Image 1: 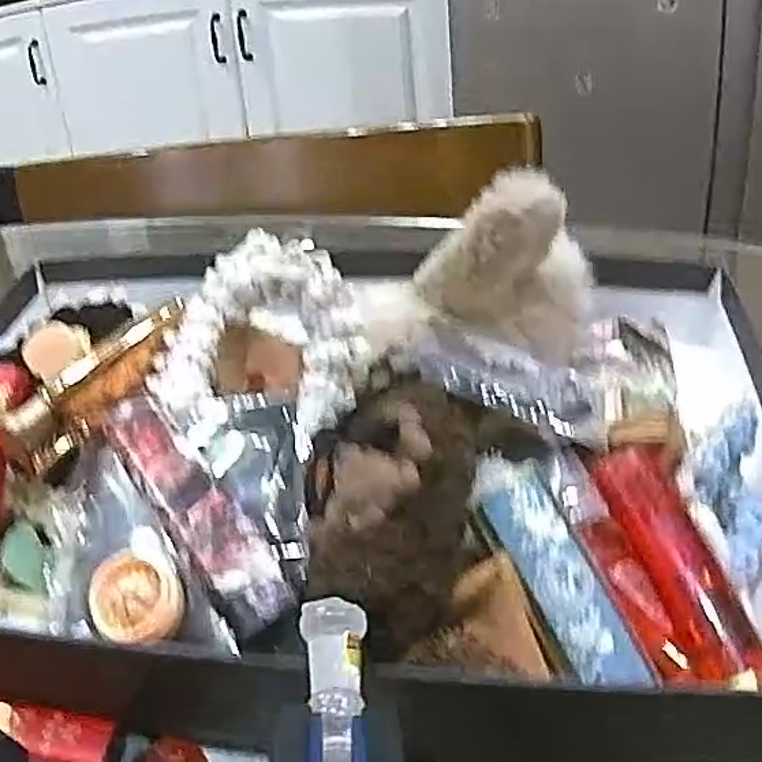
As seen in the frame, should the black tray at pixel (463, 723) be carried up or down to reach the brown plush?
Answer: up
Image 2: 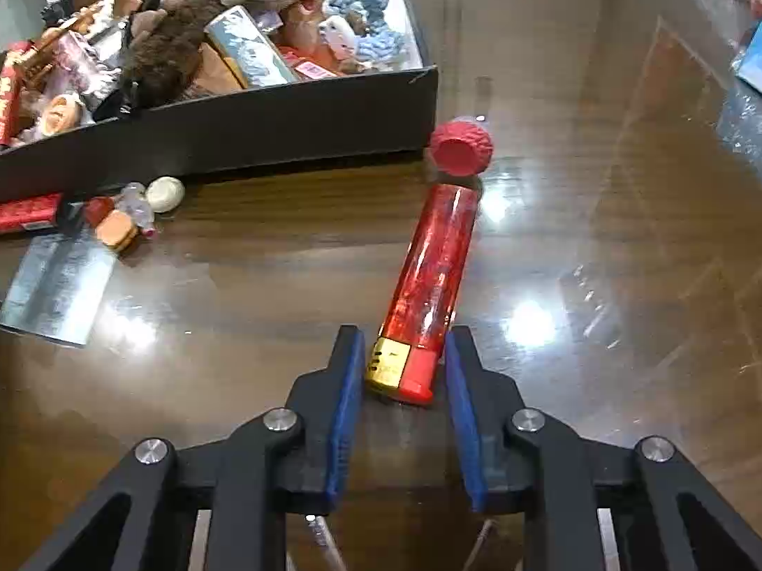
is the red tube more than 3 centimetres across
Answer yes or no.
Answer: no
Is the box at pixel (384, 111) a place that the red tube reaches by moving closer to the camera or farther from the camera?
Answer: farther
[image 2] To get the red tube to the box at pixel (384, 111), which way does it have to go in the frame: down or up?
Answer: up
